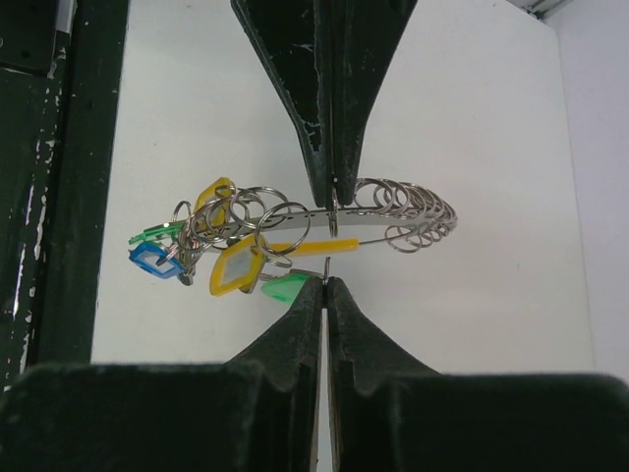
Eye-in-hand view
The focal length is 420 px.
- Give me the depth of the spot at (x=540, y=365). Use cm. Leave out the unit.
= 57.6
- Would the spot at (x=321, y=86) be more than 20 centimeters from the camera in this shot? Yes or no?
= No.
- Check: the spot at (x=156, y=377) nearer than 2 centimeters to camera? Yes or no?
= No.
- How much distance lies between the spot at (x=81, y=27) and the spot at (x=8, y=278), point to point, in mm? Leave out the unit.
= 215
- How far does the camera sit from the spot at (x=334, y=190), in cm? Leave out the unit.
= 14.6
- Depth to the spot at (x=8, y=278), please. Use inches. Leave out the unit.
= 11.7
